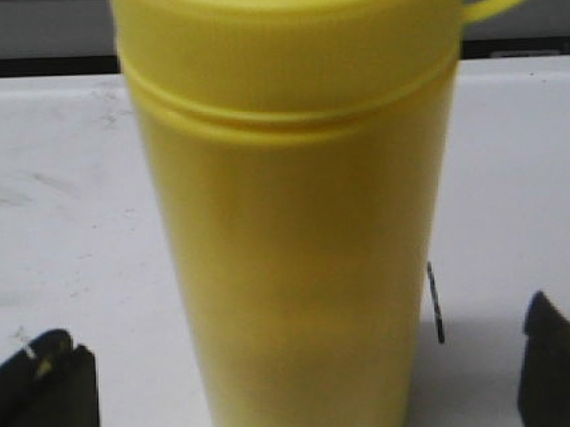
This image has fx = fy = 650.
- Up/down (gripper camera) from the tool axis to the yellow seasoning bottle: up
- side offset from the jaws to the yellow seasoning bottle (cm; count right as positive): -0.3
